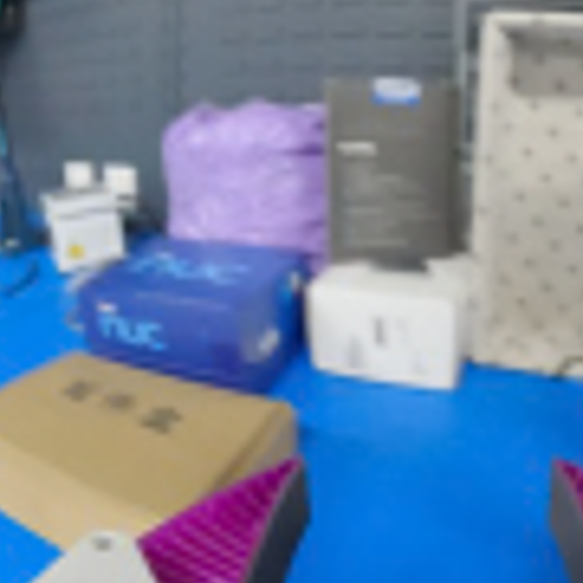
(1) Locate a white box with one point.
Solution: (x=385, y=320)
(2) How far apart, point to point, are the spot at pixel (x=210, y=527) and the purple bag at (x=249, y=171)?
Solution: 549 millimeters
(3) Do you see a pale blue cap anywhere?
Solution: no
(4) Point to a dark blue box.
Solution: (x=191, y=307)
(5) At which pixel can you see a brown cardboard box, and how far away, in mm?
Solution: (x=100, y=443), 374 millimeters
